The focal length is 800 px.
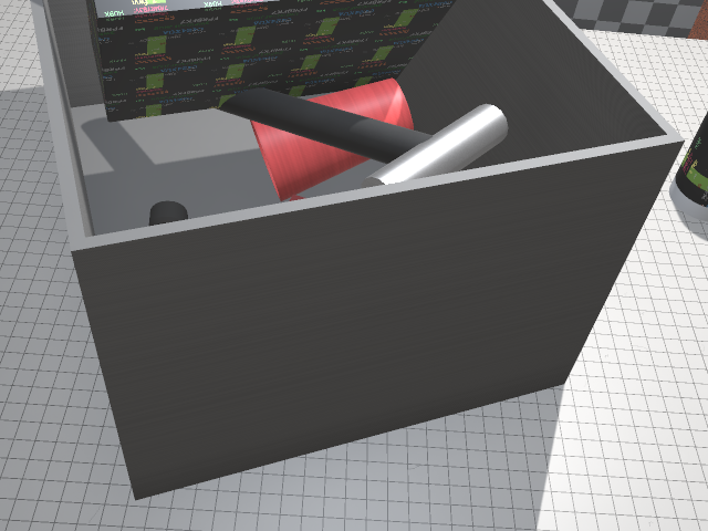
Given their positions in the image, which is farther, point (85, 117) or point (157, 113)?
point (85, 117)

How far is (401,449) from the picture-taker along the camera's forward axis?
52.2 centimetres

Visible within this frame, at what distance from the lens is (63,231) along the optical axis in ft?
2.05

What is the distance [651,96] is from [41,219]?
599 mm

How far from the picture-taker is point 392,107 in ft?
1.97

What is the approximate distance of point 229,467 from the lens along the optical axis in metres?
0.49

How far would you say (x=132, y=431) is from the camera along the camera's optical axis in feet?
1.41

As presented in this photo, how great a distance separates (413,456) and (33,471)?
23.6 centimetres

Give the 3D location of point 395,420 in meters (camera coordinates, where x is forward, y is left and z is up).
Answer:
(0.522, -0.027, -0.101)

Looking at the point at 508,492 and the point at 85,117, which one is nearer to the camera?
the point at 508,492

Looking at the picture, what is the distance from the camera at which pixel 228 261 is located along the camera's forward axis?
0.36 m

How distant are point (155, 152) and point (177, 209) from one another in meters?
0.12

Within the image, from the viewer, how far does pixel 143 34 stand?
45.6 centimetres

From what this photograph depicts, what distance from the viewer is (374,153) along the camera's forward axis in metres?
0.50

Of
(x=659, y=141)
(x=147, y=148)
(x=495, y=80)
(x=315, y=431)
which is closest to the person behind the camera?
(x=659, y=141)

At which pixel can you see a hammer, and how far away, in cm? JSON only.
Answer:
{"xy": [376, 134], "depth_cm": 49.9}

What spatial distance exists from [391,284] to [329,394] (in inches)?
3.70

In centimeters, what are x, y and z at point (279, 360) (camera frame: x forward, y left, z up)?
(42.6, 4.0, -5.0)
